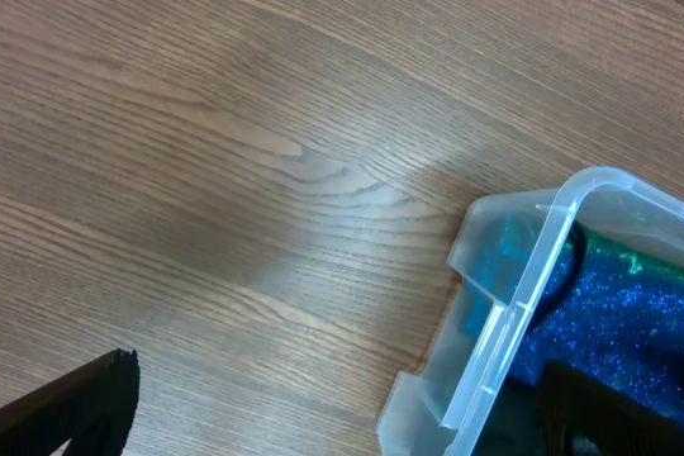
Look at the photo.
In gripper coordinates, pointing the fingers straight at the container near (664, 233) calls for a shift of 21.5 cm to the right and 4.7 cm down.
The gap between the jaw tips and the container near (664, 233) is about 27.7 cm.
